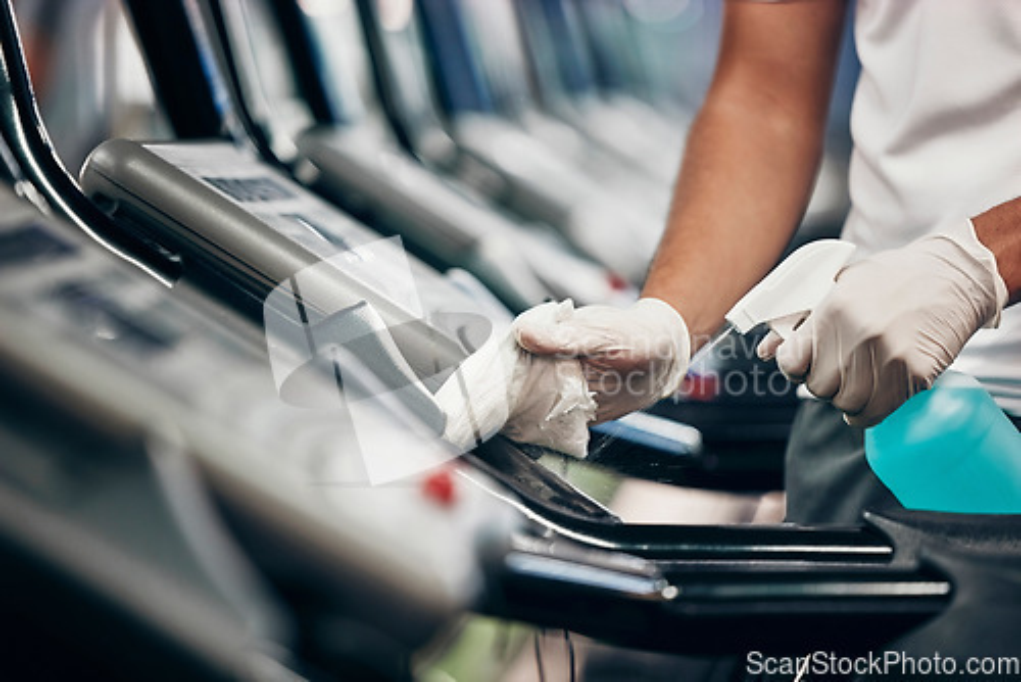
The image puts the white cleaning cloth at a depth of 102.1 centimeters.
Relative to the camera, the white latex glove at pixel 893,323 sits at a depth of 99.2 centimeters.
The distance from the camera to the point at 991,344 comes out to 113.7 centimeters.
Relative to the camera, the point at 746,80 sits at a depth of 129.8 centimeters.
